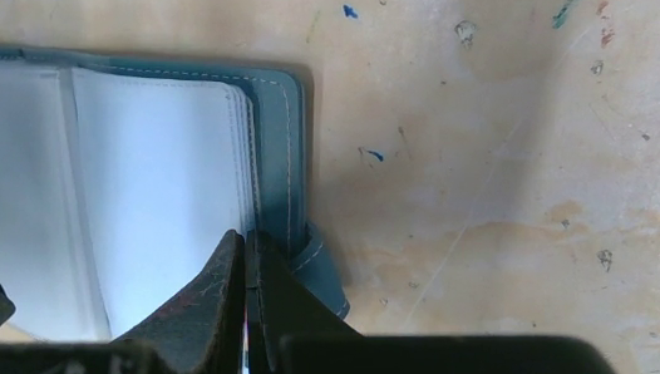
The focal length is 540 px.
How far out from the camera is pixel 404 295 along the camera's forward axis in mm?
145

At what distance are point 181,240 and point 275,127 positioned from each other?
4.8 centimetres

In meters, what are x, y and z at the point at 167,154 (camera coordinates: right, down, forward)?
(-0.046, -0.009, 0.149)

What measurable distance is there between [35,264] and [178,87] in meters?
0.099

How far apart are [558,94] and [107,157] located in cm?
12.2

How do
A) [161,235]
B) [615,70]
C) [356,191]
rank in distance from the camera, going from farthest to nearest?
[161,235] → [356,191] → [615,70]

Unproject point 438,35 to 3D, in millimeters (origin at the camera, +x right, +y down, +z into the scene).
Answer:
(23, -33, 119)

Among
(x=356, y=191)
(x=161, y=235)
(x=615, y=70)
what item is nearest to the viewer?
(x=615, y=70)

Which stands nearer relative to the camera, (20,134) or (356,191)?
(356,191)

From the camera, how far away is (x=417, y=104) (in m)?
0.126

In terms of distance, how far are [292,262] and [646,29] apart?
0.092 metres

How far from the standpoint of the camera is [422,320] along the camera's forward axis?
0.146m

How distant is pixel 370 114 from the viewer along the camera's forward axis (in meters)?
0.131

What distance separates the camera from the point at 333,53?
0.422ft

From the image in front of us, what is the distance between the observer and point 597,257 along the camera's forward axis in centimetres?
12.4

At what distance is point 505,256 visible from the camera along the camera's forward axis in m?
0.131

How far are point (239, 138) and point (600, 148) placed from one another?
81mm

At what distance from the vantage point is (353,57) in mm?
127

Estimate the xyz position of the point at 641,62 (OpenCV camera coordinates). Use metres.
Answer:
(0.058, -0.024, 0.108)

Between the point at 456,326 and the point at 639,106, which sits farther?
the point at 456,326

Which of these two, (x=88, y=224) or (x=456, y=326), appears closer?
(x=456, y=326)

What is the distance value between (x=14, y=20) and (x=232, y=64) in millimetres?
84

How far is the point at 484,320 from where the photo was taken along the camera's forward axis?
0.139 m
